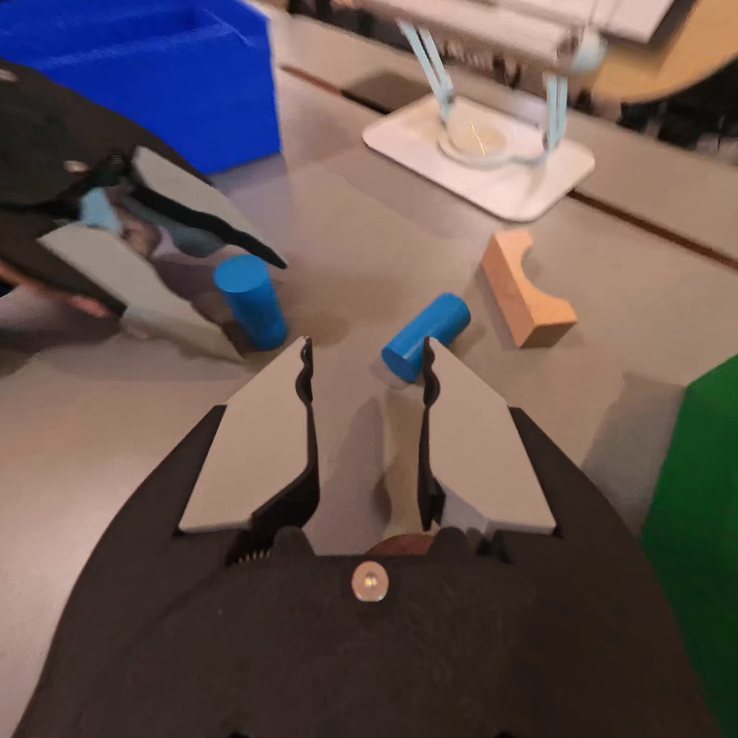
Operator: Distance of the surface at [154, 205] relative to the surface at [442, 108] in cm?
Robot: Approx. 35.8 cm.
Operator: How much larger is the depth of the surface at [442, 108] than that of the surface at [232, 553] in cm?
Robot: Approx. 31.3 cm.
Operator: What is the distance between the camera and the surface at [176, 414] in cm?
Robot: Approx. 19.8 cm.
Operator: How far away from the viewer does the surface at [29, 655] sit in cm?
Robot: Approx. 14.2 cm.
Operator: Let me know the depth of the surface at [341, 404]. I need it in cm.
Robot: Approx. 20.3 cm.
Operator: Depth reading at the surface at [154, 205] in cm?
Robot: Approx. 18.2 cm.
